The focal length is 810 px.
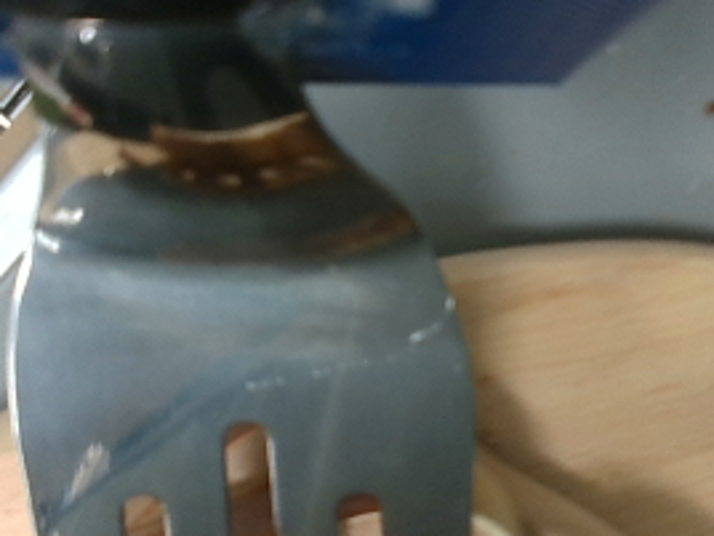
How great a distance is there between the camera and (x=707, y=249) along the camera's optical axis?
11.7 cm

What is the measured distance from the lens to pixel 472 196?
0.12m

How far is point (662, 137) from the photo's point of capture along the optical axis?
4.89 inches

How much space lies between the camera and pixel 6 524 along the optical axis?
0.380 ft

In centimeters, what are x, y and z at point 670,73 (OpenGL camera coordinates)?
(4.7, 2.9, -12.1)

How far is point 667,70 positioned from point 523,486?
0.06 m

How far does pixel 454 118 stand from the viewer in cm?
12.1

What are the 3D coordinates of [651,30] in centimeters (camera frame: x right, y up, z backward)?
(4.3, 3.5, -11.9)

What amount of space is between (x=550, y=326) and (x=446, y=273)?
17 mm

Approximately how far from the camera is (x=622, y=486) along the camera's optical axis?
0.405 feet

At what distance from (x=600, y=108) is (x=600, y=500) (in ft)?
0.19

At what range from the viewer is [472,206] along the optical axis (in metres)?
0.12

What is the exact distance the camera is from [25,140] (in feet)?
0.40

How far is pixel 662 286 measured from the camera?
0.11 metres

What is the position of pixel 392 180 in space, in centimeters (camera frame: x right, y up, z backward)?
(0.5, 1.3, -12.4)

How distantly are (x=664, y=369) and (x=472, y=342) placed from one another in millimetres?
29

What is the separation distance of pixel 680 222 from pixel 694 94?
20 millimetres
